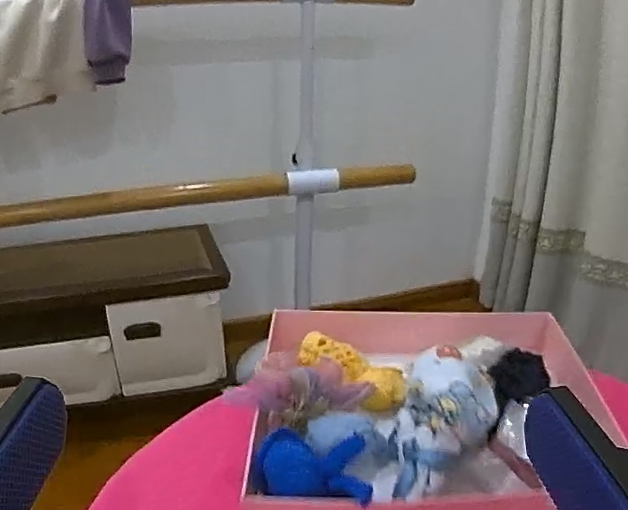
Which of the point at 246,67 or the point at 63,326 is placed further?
the point at 246,67

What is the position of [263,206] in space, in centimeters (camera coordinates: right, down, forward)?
(-14.6, -13.9, 161.6)

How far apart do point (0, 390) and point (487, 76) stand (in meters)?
1.721

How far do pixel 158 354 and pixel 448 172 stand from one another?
3.673 ft

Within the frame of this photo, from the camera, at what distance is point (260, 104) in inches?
59.24

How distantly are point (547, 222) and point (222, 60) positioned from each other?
1013 millimetres

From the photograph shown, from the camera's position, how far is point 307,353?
378mm

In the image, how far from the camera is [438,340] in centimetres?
45.2

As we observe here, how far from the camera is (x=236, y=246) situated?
1643mm

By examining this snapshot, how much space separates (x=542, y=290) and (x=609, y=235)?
0.322 m

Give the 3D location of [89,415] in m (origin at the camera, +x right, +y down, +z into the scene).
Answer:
(-0.596, 0.437, 1.373)

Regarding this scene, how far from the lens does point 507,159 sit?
174.6cm

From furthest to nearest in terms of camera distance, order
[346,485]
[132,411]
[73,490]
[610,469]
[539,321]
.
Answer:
[132,411] → [73,490] → [539,321] → [346,485] → [610,469]

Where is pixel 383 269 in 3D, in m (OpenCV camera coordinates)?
(0.238, 0.052, 1.926)

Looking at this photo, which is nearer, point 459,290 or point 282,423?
point 282,423

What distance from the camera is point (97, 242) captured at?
1.352 m

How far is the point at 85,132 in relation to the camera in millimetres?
1358

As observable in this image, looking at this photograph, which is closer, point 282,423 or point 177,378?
point 282,423

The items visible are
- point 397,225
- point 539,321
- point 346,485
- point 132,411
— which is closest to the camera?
point 346,485

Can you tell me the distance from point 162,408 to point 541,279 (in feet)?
3.767

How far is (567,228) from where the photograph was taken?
1.496m

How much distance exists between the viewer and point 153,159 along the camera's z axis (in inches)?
57.58

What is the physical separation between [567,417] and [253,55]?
1473 mm
